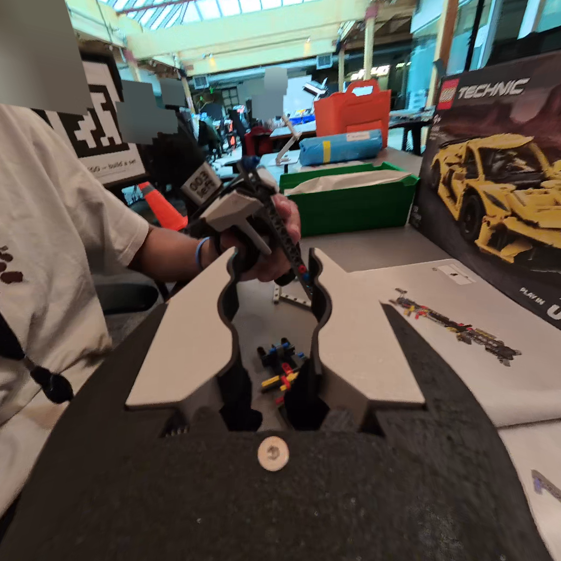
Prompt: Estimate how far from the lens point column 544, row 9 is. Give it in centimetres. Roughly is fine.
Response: 374

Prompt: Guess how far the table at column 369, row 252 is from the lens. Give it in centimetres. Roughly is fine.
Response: 50

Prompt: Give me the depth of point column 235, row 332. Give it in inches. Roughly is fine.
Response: 3

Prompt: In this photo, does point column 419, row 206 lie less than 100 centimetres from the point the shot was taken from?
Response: Yes

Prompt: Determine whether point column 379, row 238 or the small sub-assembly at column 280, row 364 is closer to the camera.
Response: small sub-assembly at column 280, row 364

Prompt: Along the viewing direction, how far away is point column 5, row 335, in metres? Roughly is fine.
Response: 0.25

